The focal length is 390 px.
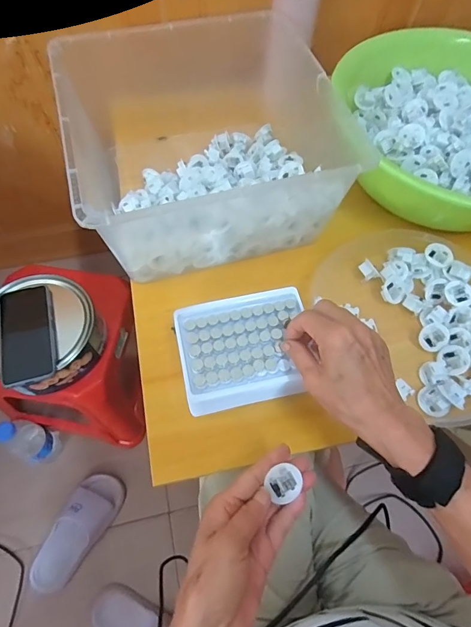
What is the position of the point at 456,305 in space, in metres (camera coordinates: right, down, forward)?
(0.254, -0.010, 0.451)

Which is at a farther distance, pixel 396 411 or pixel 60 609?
pixel 60 609

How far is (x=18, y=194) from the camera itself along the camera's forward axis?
2.844ft

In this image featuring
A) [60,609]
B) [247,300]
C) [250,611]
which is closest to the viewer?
[250,611]

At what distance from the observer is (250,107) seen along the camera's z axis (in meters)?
0.602

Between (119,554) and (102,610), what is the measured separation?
9.7cm

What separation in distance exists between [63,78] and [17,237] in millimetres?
645

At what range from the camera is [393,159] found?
0.491m

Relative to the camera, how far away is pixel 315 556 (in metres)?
0.432

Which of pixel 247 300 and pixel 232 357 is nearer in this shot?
pixel 232 357

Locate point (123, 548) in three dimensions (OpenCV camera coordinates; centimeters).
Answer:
(-22.7, 47.7, 79.4)

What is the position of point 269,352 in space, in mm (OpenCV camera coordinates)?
(32, 37, 375)

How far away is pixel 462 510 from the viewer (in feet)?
0.903

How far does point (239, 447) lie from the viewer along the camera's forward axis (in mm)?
402

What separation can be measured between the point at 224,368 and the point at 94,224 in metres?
0.174

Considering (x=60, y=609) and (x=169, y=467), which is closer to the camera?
(x=169, y=467)

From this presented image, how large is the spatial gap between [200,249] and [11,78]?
50.6 centimetres

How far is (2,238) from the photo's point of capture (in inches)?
38.75

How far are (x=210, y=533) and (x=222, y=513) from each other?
1.7cm

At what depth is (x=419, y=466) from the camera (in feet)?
0.926

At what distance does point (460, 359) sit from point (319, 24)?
60.5 centimetres

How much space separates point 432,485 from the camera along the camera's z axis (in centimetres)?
27.8

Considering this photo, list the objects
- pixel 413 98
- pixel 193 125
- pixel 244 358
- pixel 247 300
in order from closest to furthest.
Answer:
pixel 244 358, pixel 247 300, pixel 413 98, pixel 193 125
